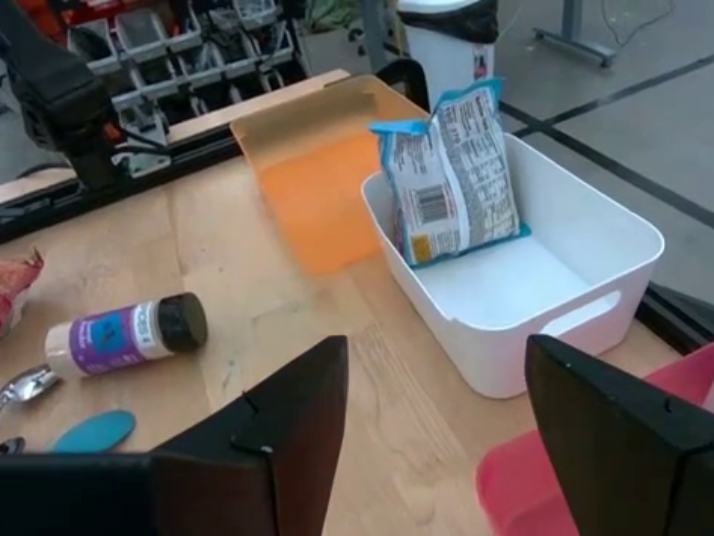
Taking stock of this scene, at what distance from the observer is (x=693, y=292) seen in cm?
137.4

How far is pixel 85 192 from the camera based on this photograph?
625mm

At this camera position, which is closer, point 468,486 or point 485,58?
point 468,486

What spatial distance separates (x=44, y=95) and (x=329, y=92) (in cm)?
30.9

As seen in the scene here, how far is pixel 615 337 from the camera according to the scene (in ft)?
1.020

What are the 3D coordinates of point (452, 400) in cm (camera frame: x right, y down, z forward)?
(6.4, 8.9, 32.3)

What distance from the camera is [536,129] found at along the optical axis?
2241 mm

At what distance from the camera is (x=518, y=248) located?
0.411 meters

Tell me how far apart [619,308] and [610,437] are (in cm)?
24.6

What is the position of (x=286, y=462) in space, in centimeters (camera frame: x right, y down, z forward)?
(-0.9, 2.6, 6.4)

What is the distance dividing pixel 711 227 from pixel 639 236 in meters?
1.624

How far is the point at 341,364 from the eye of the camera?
3.70 inches

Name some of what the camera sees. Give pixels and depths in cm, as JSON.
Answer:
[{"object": "purple-labelled bottle", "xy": [127, 334], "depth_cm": 38.1}, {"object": "white bin", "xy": [553, 283], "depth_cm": 37.4}, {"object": "blue snack bag", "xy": [453, 168], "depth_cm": 36.6}]

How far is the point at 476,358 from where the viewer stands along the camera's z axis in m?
0.285

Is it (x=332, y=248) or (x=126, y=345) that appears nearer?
(x=126, y=345)

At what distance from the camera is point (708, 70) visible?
232.3 centimetres

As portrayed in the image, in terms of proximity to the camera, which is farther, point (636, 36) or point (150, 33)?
point (636, 36)

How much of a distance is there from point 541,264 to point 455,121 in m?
0.136
